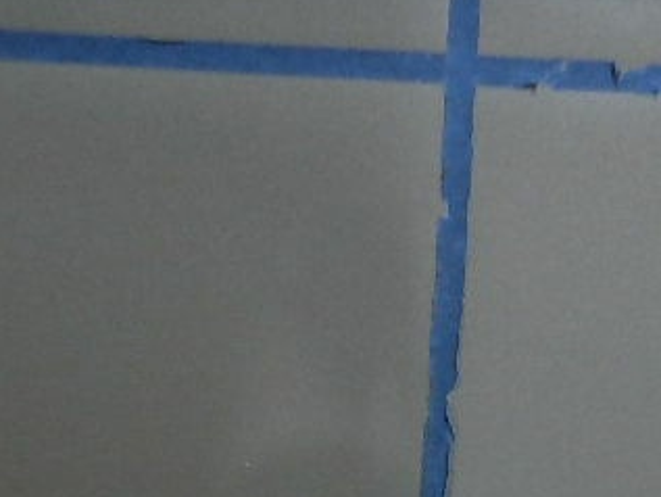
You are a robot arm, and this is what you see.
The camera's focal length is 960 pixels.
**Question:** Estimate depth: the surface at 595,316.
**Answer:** about 0.296 m

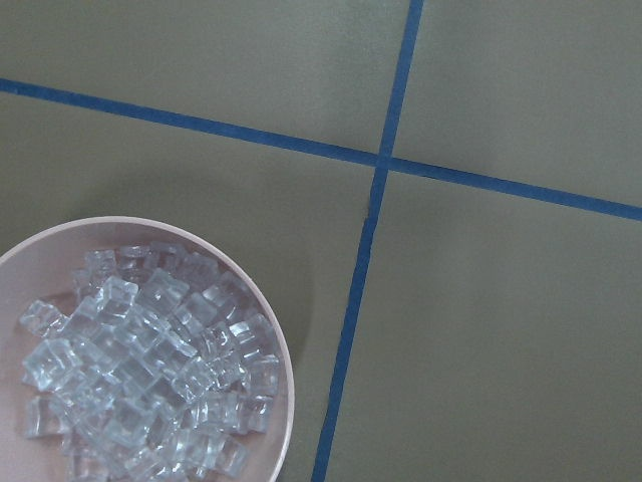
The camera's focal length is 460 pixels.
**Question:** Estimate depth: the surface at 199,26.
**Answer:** about 0.356 m

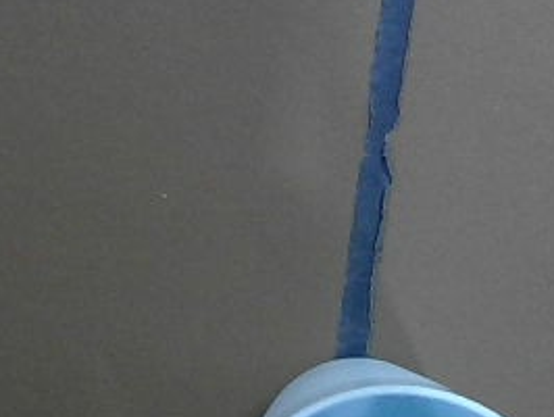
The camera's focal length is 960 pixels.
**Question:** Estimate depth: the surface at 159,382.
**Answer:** about 0.275 m

